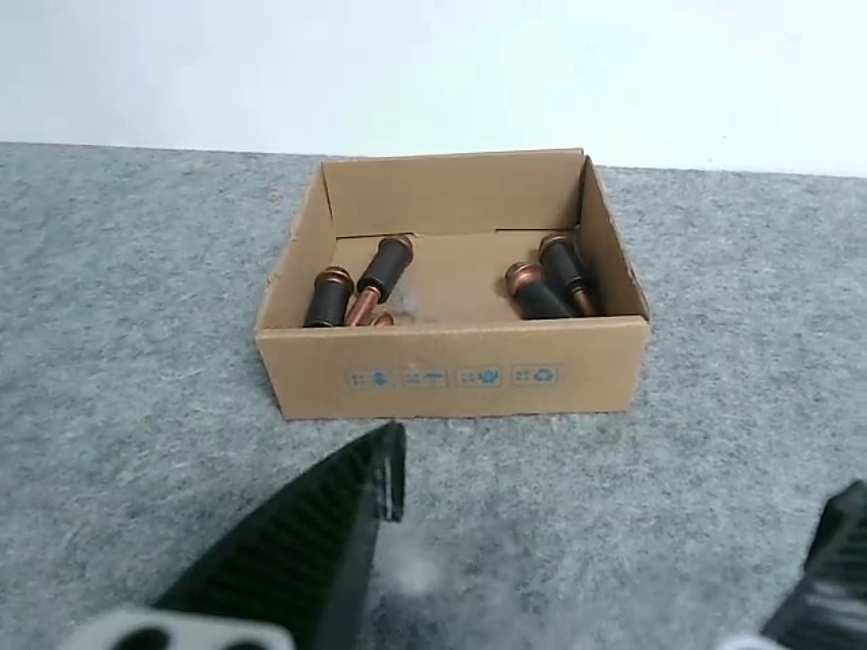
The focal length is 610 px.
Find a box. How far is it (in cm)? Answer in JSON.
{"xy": [477, 213], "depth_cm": 36.5}
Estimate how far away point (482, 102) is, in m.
0.430
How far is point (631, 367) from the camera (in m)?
0.246
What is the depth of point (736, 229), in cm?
37.1
